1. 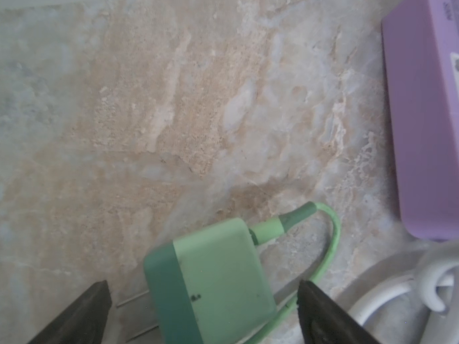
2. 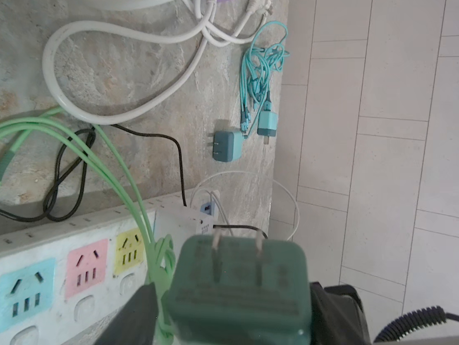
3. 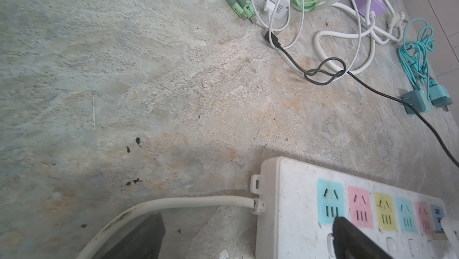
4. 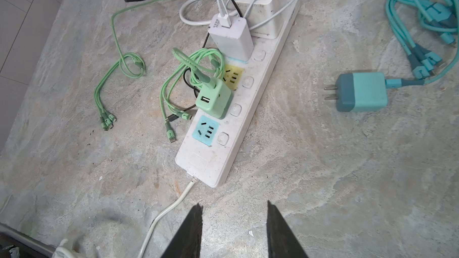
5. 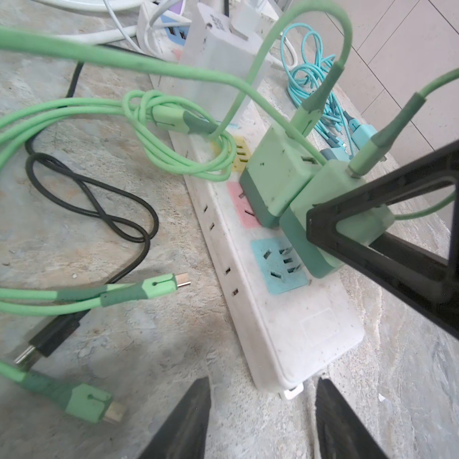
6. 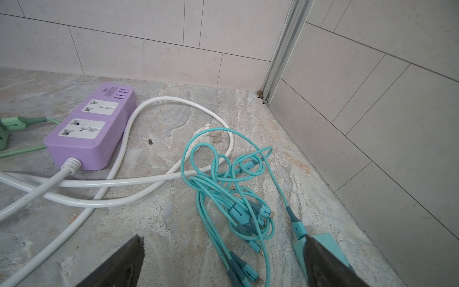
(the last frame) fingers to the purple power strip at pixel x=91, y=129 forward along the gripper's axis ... 12 centimetres
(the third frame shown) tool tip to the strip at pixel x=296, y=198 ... 7 centimetres
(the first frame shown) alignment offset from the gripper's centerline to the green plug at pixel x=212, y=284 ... 0 centimetres to the right, 1 centimetre up
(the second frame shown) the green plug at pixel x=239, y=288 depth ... 8 centimetres
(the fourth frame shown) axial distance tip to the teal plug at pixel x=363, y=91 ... 13 centimetres
